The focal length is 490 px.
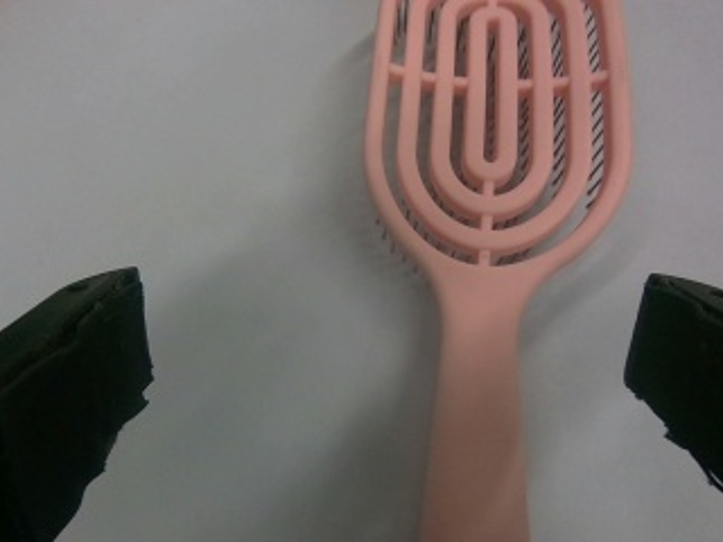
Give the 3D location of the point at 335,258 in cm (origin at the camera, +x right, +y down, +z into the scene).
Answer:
(-0.9, -0.4, 16.7)

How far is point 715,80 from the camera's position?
0.579ft

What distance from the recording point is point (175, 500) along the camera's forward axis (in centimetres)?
14.6

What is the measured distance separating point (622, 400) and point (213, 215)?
0.477ft

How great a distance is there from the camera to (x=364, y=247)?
16.7 centimetres

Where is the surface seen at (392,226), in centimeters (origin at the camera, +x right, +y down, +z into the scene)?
(0.8, -1.2, 13.7)

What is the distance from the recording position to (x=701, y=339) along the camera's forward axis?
0.253 feet

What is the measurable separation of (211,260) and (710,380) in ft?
0.47

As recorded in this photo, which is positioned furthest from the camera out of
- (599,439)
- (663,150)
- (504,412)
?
(663,150)

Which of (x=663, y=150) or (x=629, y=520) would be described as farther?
(x=663, y=150)

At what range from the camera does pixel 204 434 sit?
15.2cm

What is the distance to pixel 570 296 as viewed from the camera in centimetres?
15.6

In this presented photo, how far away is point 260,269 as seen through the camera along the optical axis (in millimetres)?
168

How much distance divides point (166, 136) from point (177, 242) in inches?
1.83

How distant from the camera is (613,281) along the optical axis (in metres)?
0.16

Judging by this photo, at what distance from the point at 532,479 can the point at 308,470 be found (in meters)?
0.07

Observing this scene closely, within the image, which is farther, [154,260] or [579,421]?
[154,260]

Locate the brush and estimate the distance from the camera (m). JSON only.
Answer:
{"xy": [493, 226], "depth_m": 0.143}
